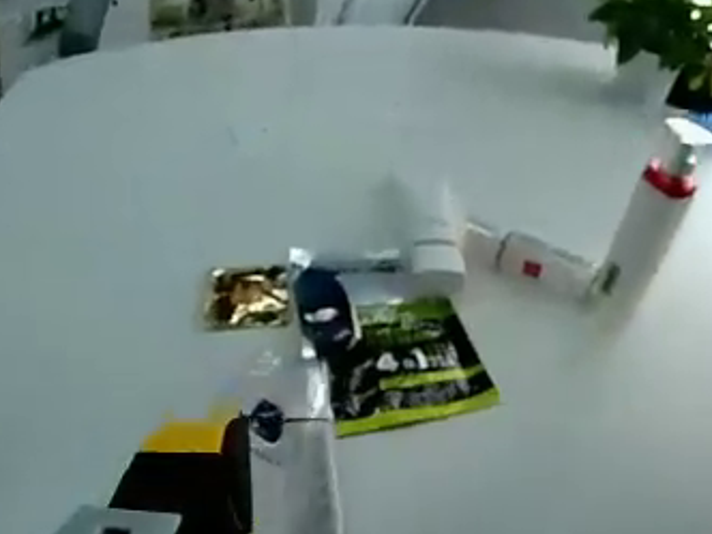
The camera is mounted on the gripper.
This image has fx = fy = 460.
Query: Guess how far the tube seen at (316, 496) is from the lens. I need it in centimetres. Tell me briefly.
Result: That's 20.0 centimeters.
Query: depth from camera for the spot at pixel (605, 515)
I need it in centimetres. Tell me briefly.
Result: That's 20.6 centimeters.
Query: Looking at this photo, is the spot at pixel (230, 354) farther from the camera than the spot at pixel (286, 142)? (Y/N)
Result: N.
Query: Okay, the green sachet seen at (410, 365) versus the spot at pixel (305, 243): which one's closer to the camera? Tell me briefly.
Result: The nearer one is the green sachet seen at (410, 365).
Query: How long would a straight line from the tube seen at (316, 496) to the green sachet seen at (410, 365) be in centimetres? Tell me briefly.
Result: Around 11.9 centimeters, point to point.
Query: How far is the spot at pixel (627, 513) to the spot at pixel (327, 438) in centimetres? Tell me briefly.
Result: That's roughly 17.8 centimeters.
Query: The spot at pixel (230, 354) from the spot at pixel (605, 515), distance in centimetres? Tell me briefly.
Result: The distance is about 25.3 centimeters.
